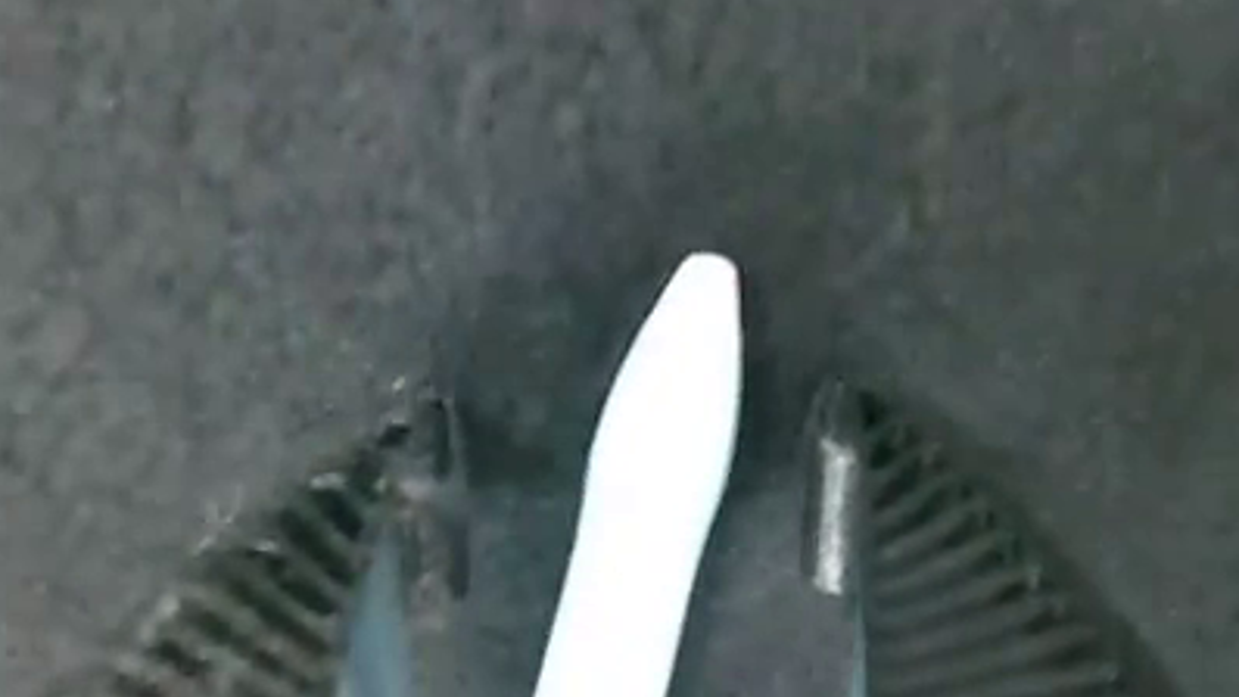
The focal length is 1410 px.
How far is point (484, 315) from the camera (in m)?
0.117
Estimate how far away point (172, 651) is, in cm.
9.7
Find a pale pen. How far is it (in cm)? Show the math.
Position in the image: (605, 679)
Edge pixels: (553, 628), (675, 656)
Apparent size = sqrt((675 - 553)^2 + (656 - 628)^2) = 125 px
True size: about 1.1 cm
Depth = focal length * true size / apparent size = 1410 * 1.1 / 125 = 12.4 cm
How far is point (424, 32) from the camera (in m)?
0.108
